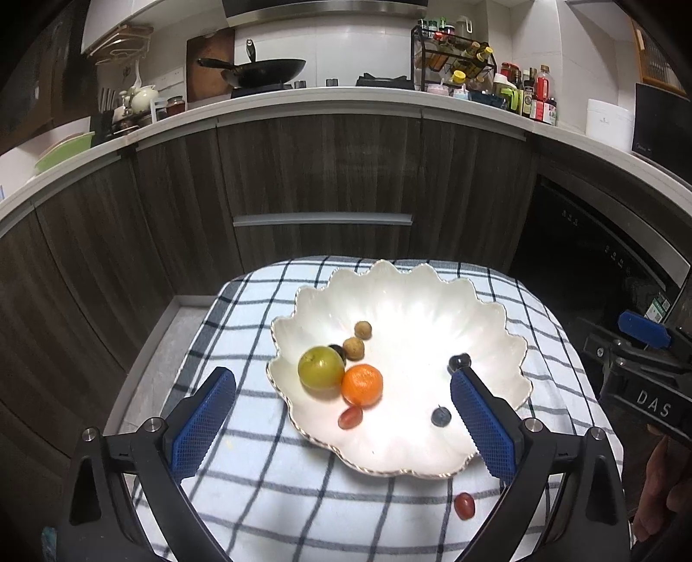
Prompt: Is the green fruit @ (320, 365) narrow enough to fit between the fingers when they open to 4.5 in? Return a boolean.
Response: True

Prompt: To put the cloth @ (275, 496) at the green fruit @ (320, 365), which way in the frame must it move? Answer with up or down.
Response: Up

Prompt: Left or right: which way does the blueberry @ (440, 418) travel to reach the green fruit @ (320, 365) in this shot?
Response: Left

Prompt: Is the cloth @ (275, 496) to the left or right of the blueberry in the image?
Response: Left

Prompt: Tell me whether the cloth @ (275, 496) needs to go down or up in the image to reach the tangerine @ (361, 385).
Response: Up

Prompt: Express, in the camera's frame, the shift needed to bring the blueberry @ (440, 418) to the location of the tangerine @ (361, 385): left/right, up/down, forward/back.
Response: Left by 3.2 in; up by 1.5 in; forward by 0.5 in

